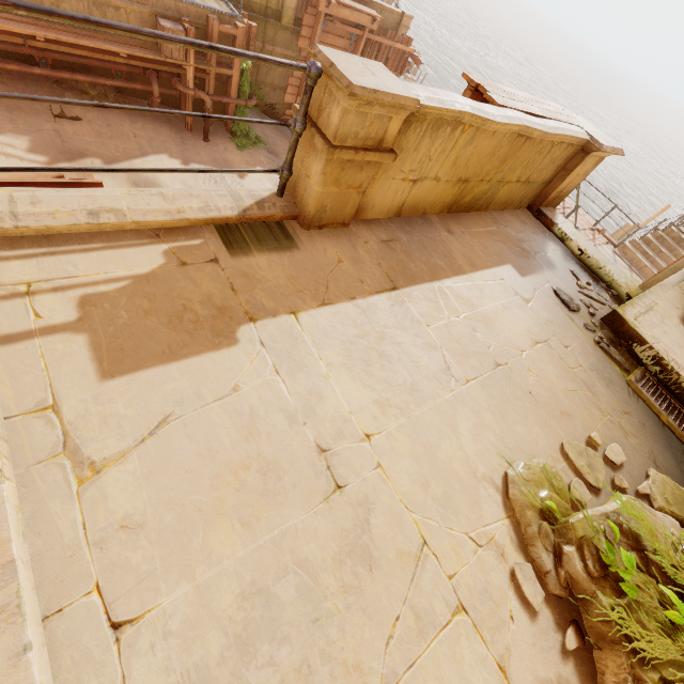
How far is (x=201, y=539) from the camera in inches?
59.6

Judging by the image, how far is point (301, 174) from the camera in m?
2.80

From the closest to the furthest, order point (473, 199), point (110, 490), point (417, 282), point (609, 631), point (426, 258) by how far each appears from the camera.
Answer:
point (110, 490) → point (609, 631) → point (417, 282) → point (426, 258) → point (473, 199)

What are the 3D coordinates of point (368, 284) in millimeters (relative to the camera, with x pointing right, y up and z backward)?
(223, 487, -2914)

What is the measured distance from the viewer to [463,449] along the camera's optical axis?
232 centimetres

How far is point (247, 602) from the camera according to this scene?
4.76ft

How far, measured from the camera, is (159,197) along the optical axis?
2406 mm

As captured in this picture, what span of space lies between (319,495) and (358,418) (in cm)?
53

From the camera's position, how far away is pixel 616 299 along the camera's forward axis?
470cm

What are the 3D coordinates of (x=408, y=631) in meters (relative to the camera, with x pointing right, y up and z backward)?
(0.31, -1.36, -1.61)

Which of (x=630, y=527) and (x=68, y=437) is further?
(x=630, y=527)

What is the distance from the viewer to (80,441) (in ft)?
5.08

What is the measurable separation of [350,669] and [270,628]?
38cm

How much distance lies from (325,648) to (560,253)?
534cm

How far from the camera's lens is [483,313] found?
10.9 feet

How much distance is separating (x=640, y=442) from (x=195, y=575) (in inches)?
146

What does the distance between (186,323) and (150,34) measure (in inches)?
56.3

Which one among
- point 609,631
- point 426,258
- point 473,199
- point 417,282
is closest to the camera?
point 609,631

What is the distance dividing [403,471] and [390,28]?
59.3 ft

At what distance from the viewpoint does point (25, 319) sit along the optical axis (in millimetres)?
1750

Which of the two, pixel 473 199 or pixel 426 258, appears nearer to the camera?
pixel 426 258

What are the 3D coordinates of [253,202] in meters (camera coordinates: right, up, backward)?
(-0.71, 1.13, -2.76)

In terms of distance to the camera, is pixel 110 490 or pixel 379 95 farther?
pixel 379 95
